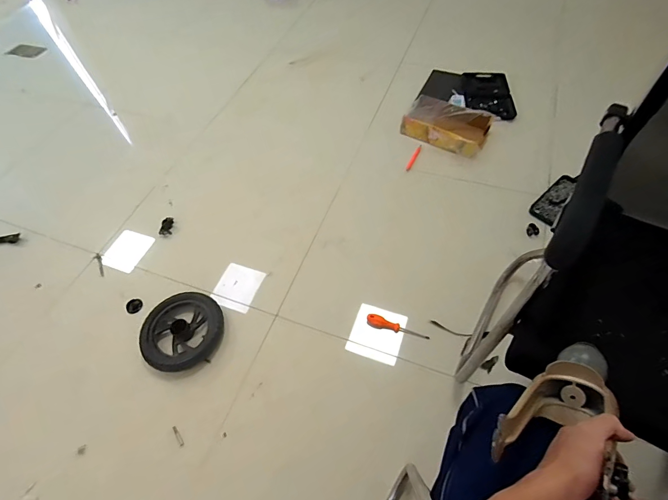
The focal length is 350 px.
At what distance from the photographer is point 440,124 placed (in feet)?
5.14

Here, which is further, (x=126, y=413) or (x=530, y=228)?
(x=530, y=228)

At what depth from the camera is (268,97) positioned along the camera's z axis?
192.9cm

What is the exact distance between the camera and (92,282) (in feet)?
4.41

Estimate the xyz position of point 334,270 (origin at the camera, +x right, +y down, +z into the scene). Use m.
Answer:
(0.001, 0.084, 1.419)

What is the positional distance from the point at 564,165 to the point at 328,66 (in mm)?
1395

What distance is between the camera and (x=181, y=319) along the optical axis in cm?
117.5

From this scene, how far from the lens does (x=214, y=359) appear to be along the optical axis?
1.13 meters

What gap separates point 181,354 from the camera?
1.12 meters

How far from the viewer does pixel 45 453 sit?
1.02 metres

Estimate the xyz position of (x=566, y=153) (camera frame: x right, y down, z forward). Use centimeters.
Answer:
(89.7, -37.3, 136.8)

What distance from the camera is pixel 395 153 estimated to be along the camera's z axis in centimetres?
159.1

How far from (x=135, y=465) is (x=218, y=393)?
278 mm

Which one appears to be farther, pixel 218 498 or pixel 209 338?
pixel 209 338

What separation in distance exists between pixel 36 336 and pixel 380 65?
202.9 centimetres

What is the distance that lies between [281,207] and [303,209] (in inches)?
3.43

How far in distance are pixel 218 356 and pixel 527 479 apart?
0.97 meters

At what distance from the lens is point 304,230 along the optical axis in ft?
4.54

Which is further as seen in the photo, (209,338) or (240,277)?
(240,277)

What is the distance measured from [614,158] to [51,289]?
1.73 meters

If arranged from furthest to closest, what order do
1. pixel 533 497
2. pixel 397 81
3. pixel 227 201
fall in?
pixel 397 81, pixel 227 201, pixel 533 497

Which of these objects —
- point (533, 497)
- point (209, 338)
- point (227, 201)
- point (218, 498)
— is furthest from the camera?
point (227, 201)

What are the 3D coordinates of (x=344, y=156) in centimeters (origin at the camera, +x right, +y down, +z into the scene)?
(4.5, -41.1, 155.8)
